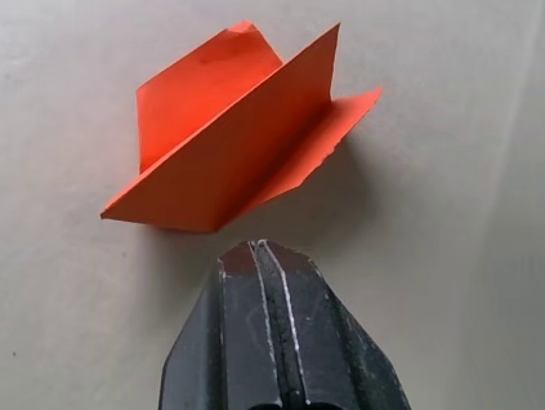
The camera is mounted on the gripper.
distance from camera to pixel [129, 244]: 18 cm
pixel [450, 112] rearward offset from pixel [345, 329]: 21 cm
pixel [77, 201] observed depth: 18 cm
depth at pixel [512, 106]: 31 cm
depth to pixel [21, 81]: 21 cm
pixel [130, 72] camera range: 23 cm
